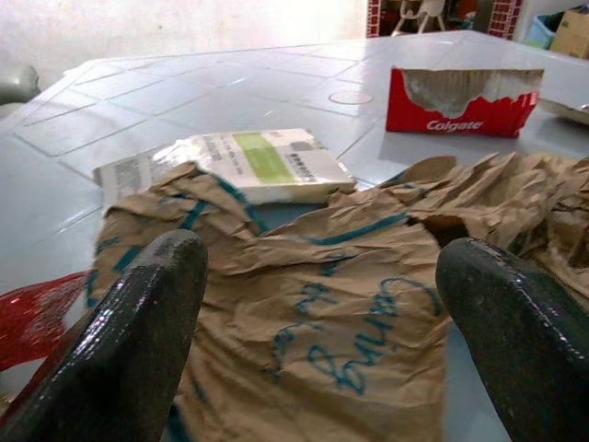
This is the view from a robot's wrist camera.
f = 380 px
For the log: distance between pixel (106,85) and the crumpled brown paper bag seen at (323,313), in cm? Leave out the unit.
Answer: 49.0
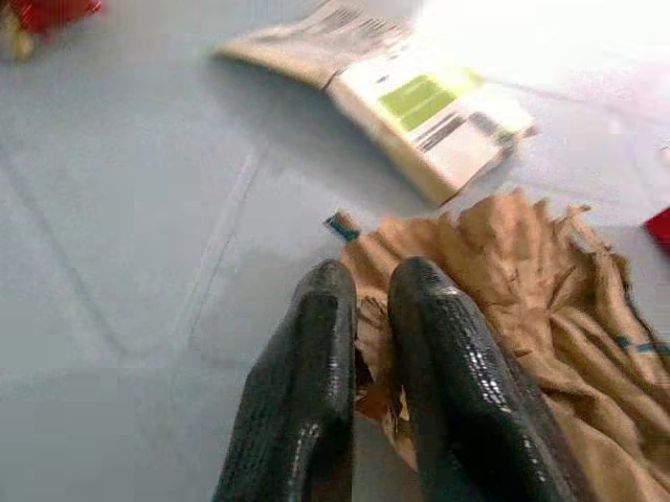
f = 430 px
For the log: distance between the torn brown paper scrap seen at (525,314) and pixel (332,138), in cm? Leave out the unit.
Answer: 10.2
